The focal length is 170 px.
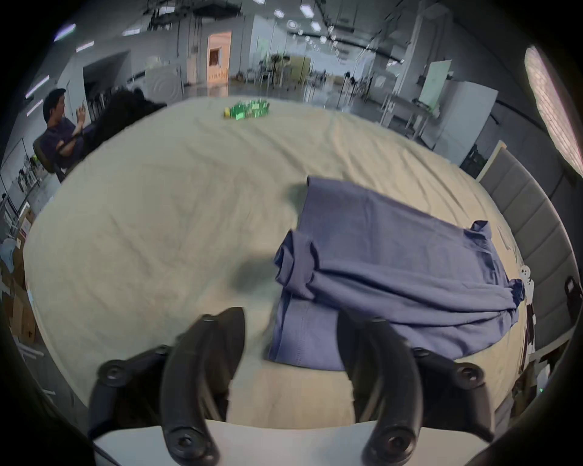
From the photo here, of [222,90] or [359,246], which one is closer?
[359,246]

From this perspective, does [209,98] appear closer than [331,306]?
No

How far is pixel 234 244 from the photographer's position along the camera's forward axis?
7.39 inches

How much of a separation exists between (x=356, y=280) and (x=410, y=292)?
0.236 feet

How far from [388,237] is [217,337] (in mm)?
237

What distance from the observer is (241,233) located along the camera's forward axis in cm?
19.7

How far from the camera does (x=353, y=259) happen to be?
19.2cm

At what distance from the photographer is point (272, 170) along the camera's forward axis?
282 mm

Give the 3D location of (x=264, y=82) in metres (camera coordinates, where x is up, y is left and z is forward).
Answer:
(4.516, 0.826, 3.812)

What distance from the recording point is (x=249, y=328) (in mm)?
138

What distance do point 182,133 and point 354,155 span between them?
1.519 ft

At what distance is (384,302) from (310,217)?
0.135m

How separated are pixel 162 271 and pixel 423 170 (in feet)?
2.250

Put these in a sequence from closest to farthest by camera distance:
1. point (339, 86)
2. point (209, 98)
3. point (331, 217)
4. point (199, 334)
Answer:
point (199, 334)
point (331, 217)
point (209, 98)
point (339, 86)

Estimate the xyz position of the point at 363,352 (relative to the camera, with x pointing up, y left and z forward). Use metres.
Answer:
(-0.059, -0.035, 0.067)

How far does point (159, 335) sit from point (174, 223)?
0.452 feet

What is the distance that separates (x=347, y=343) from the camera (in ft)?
0.283

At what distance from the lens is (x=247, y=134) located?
1.221ft

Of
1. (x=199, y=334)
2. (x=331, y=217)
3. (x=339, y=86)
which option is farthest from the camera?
(x=339, y=86)

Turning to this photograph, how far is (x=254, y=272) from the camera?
172mm

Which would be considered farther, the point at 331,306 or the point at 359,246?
the point at 359,246

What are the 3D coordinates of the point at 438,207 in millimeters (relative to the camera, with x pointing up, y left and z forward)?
(63, -357, 319)

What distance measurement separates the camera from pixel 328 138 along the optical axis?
424 mm
